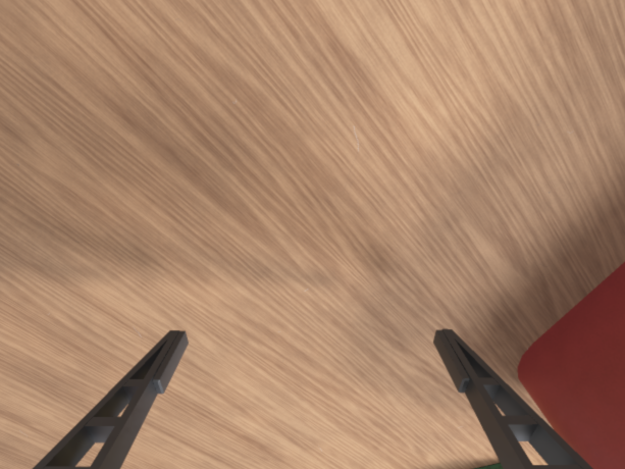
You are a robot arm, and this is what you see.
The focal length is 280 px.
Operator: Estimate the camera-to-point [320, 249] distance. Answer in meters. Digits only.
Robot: 0.13
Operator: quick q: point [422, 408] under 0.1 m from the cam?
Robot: No
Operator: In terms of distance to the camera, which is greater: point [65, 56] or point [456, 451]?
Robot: point [456, 451]
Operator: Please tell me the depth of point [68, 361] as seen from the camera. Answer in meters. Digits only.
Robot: 0.17
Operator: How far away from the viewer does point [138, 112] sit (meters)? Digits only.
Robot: 0.11
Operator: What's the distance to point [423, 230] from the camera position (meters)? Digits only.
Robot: 0.13
